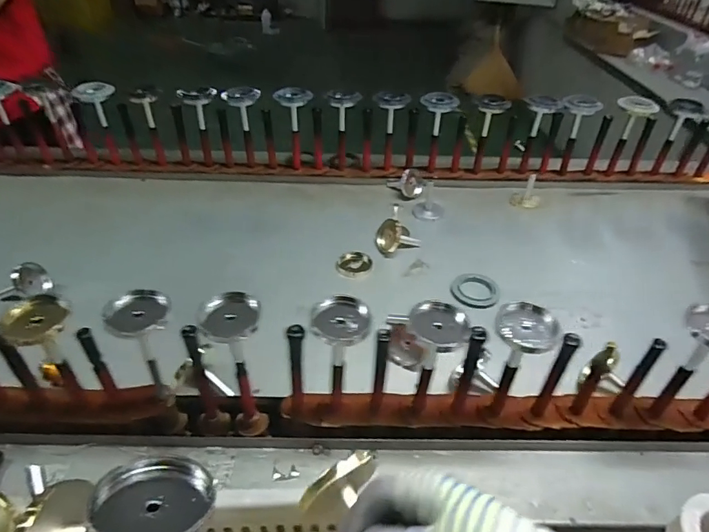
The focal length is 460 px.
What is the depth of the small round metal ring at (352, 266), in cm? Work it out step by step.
Endpoints: (335, 264), (372, 264)
Actual size ≈ 6.9 cm
Size in the image = 372 - 335 = 37 px
Depth = focal length · actual size / size in the image = 460 · 6.9 / 37 = 85.8 cm
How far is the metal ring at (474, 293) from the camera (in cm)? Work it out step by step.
Endpoints: (449, 291), (498, 291)
Actual size ≈ 8.5 cm
Size in the image = 498 - 449 = 49 px
Depth = focal length · actual size / size in the image = 460 · 8.5 / 49 = 79.8 cm
